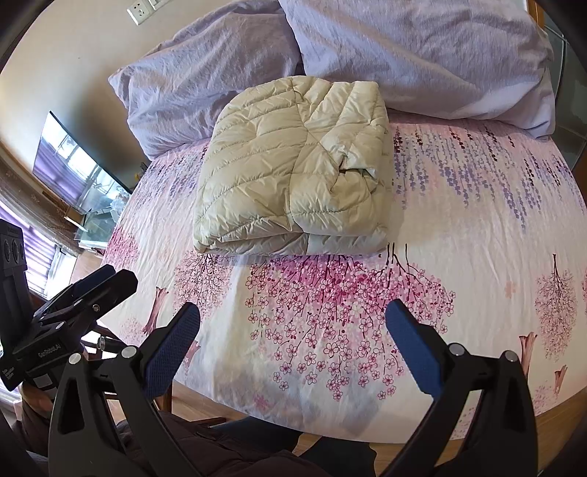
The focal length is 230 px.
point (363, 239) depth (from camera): 24.3 cm
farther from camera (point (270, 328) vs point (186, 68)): point (186, 68)
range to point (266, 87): 32.0 cm
